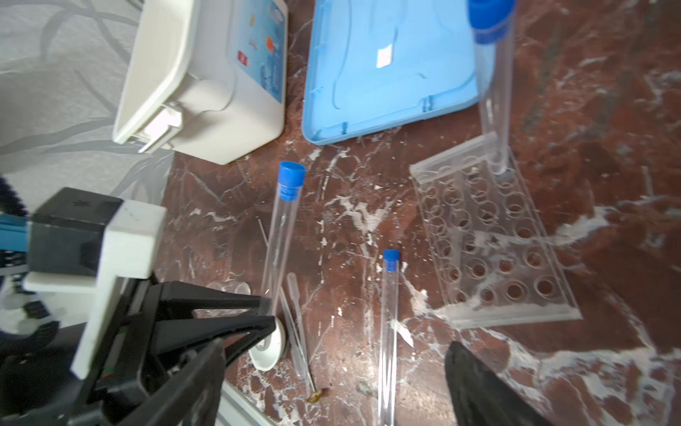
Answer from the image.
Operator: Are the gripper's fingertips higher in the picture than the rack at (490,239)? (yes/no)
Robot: No.
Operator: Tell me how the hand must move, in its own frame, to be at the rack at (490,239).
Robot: 13.9cm right, 2.3cm down, 11.2cm forward.
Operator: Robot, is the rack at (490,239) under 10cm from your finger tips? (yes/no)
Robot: No.
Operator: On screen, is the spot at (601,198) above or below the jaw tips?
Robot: Above.
